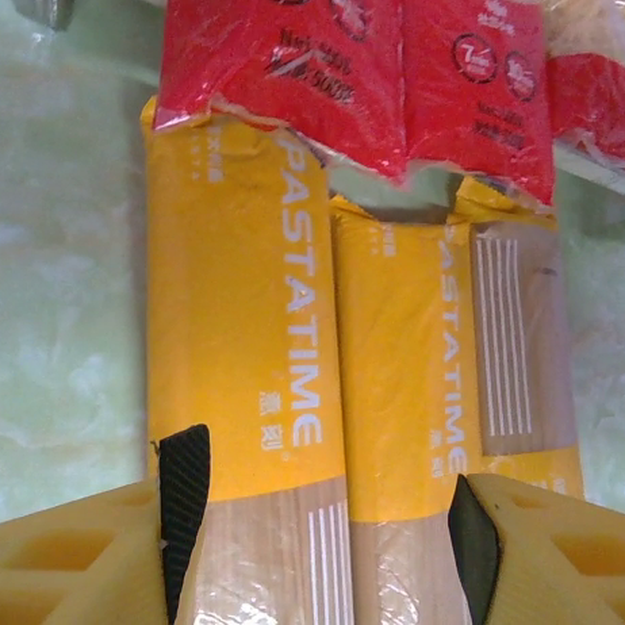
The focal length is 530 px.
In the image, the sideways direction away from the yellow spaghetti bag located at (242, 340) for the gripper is right.
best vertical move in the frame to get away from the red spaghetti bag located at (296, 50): down
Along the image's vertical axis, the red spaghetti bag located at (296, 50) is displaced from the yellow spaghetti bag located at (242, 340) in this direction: up.
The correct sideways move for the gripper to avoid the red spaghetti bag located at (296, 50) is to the right.
